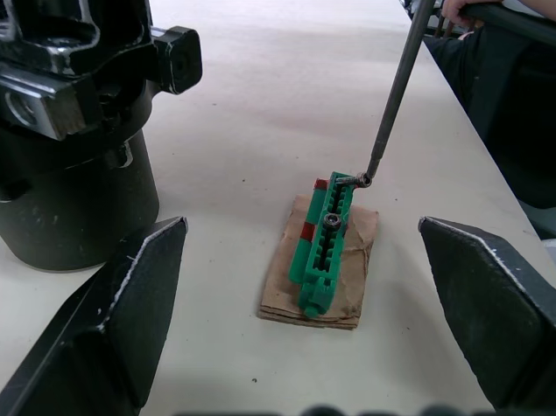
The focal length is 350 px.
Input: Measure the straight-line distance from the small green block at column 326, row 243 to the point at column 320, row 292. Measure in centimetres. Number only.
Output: 1.6
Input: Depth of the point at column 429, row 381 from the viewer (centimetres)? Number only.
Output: 8.3
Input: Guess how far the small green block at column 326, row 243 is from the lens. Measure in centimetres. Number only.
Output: 10.0
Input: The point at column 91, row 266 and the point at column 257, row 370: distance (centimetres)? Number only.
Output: 6.0
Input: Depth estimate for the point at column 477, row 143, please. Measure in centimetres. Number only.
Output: 16.7
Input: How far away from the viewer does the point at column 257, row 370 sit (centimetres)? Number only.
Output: 8.2
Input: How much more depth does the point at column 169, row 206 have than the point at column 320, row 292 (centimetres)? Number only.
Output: 3.0
